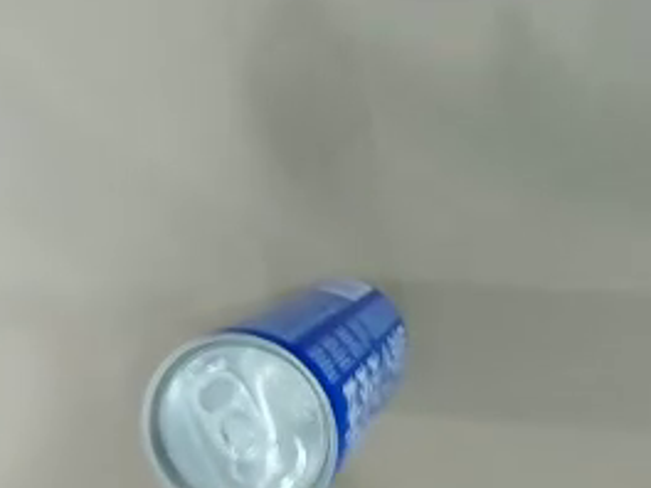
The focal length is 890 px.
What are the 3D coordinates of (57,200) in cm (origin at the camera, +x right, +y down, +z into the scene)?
(-11.9, -1.7, 38.4)

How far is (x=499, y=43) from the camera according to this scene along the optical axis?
1.044 feet

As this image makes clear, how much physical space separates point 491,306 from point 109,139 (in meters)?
0.172

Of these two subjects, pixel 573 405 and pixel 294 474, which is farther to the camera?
pixel 573 405

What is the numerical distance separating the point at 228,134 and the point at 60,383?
0.517 ft

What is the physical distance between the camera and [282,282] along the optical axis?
37.3 centimetres

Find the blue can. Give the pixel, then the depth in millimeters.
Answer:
(274,395), 217 millimeters

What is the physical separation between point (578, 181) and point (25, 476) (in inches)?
12.50

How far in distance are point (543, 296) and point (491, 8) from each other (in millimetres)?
117

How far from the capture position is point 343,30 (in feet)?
1.081

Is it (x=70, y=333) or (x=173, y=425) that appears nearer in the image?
(x=173, y=425)

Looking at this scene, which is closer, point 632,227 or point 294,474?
point 294,474

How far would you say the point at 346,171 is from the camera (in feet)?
1.146

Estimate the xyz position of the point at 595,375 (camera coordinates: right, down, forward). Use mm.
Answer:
(111, 57, 359)

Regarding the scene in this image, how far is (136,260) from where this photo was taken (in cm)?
38.5

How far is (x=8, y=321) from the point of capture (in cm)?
41.4

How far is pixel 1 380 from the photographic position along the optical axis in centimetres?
42.8

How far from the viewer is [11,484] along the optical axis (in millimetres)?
452
